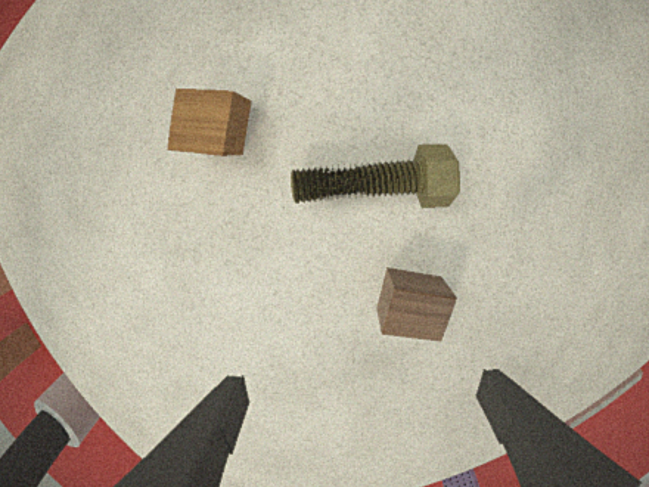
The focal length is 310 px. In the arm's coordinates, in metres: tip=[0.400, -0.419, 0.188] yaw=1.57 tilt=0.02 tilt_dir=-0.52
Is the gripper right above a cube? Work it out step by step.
Cube: at (208, 121)
Spot straight below the gripper: (358, 296)
Error right in the image ≈ -0.078 m
Error up in the image ≈ 0.111 m
Image right, in the arm's axes = (cos(yaw), sin(yaw)) = (cos(1.57), sin(1.57)) = (0.001, 1.000)
Image up, in the arm's axes = (-sin(yaw), cos(yaw)) = (-1.000, 0.001)
Move = error right × image right + error up × image up = -0.078 × (0.001, 1.000) + 0.111 × (-1.000, 0.001) = (-0.111, -0.078) m
New position = tip + move = (0.400, -0.419) + (-0.111, -0.078) = (0.289, -0.497) m
Length of the move = √((-0.111)² + (-0.078)²) = 0.136 m
Lined up (within 0.02 m)? 0.136 ≥ 0.02, so no
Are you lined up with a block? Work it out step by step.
Block: at (415, 304)
Spot straight below the gripper: (358, 296)
Error right in the image ≈ 0.030 m
Error up in the image ≈ 0.011 m (as if seen from straight overhead; perspective puts the point's pixel below the landing spot)
Image right, in the arm's axes = (cos(yaw), sin(yaw)) = (cos(1.57), sin(1.57)) = (0.001, 1.000)
Image up, in the arm's axes = (-sin(yaw), cos(yaw)) = (-1.000, 0.001)
Move = error right × image right + error up × image up = 0.030 × (0.001, 1.000) + 0.011 × (-1.000, 0.001) = (-0.011, 0.030) m
New position = tip + move = (0.400, -0.419) + (-0.011, 0.030) = (0.389, -0.389) m
Length of the move = √((-0.011)² + 0.030²) = 0.032 m
Lined up (within 0.02 m)? 0.032 ≥ 0.02, so no
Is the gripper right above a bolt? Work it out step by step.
Bolt: at (384, 179)
Spot straight below the gripper: (358, 296)
Error right in the image ≈ 0.012 m
Error up in the image ≈ 0.078 m
Image right, in the arm's axes = (cos(yaw), sin(yaw)) = (cos(1.57), sin(1.57)) = (0.001, 1.000)
Image up, in the arm's axes = (-sin(yaw), cos(yaw)) = (-1.000, 0.001)
Move = error right × image right + error up × image up = 0.012 × (0.001, 1.000) + 0.078 × (-1.000, 0.001) = (-0.078, 0.012) m
New position = tip + move = (0.400, -0.419) + (-0.078, 0.012) = (0.322, -0.407) m
Length of the move = √((-0.078)² + 0.012²) = 0.079 m
Lined up (within 0.02 m)? 0.079 ≥ 0.02, so no
